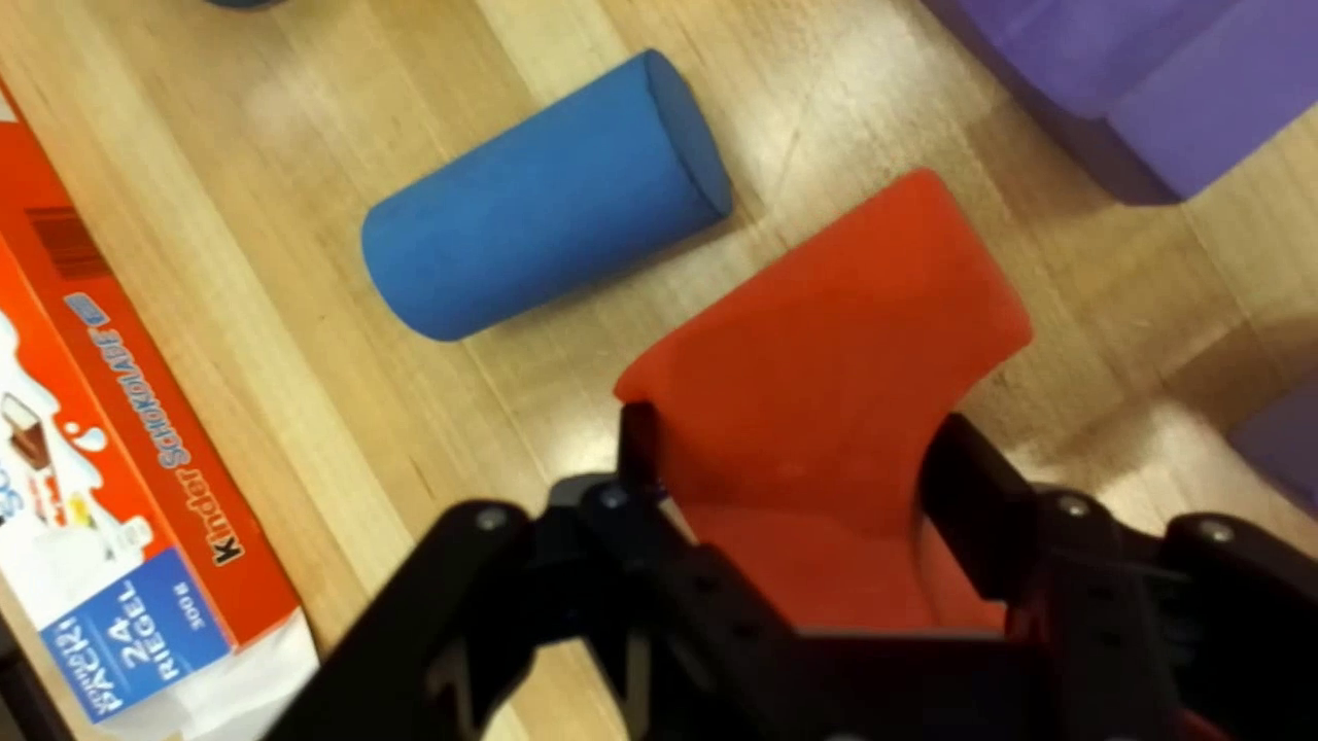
Give an estimate of the overall length of the blue cylinder near (546, 196).
[A] 0.082m
[B] 0.158m
[A] 0.082m
So how far away from us is the blue cylinder near (546, 196) in this picture?
[A] 0.322m
[B] 0.465m
[C] 0.222m
[D] 0.154m
[D] 0.154m
Let's figure out how wide the blue cylinder near (546, 196) is.
[A] 0.019m
[B] 0.038m
[B] 0.038m
Can you tell how far the chocolate box near (135, 444) is from the camera?
[A] 0.219m
[B] 0.385m
[A] 0.219m
I'd like the distance from the camera to the red block near (844, 298).
[A] 0.146m
[B] 0.071m
[A] 0.146m
